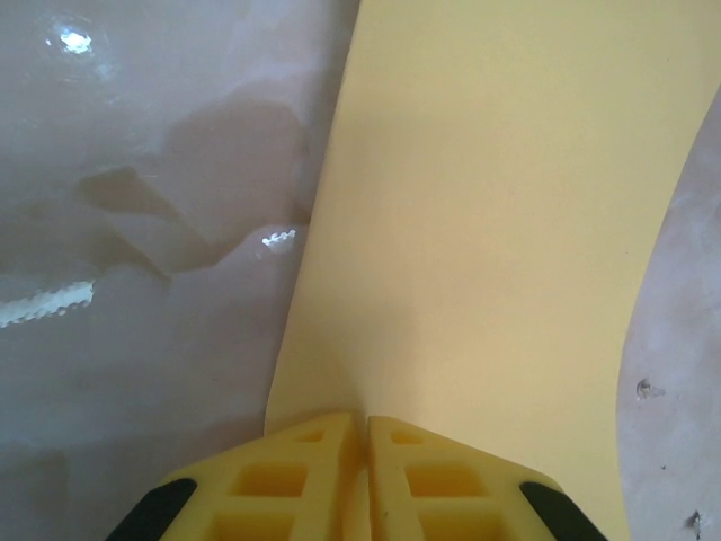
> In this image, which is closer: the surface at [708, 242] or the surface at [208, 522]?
The surface at [208, 522], I think.
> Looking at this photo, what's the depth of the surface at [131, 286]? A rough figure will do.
Roughly 3 inches.
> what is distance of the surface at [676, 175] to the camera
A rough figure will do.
About 5 inches.
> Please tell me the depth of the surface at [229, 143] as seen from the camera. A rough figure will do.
It's about 3 inches away.
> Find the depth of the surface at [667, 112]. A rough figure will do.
That's 5 inches.
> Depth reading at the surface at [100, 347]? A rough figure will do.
Close to 3 inches.
